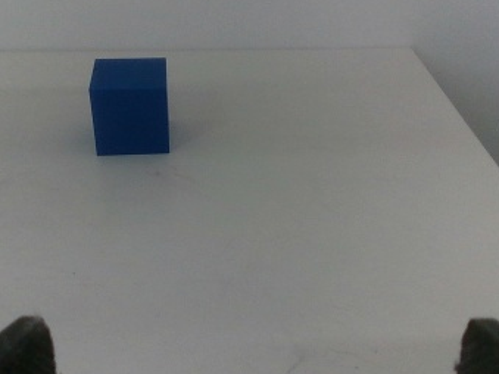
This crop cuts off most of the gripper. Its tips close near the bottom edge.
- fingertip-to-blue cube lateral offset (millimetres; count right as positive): -69
